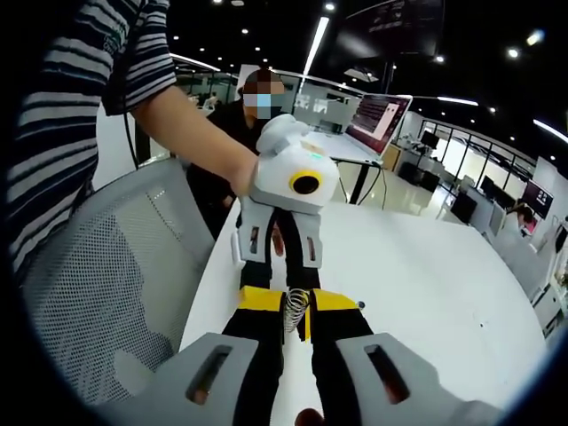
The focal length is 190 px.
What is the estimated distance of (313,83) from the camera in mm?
4770

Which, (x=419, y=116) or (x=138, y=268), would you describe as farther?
(x=419, y=116)

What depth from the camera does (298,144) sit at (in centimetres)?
15.4

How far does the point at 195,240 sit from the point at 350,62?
19.043ft

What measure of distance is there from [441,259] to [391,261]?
0.690ft

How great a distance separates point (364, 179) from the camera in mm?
783

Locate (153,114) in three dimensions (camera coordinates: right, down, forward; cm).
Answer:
(-19.2, -13.5, 18.6)

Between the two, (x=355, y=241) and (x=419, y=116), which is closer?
(x=355, y=241)

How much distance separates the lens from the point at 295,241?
18.2 cm

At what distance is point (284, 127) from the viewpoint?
15.6 centimetres

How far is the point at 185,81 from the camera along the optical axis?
411.5 cm

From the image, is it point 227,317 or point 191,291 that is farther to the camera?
point 191,291

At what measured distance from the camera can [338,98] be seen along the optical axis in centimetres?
487.3

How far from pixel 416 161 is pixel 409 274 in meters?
5.22

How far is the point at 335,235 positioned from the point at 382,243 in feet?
0.43

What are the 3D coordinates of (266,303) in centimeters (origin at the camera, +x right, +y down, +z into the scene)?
(-1.3, 5.1, 9.3)

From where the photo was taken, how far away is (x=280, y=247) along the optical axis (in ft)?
0.72
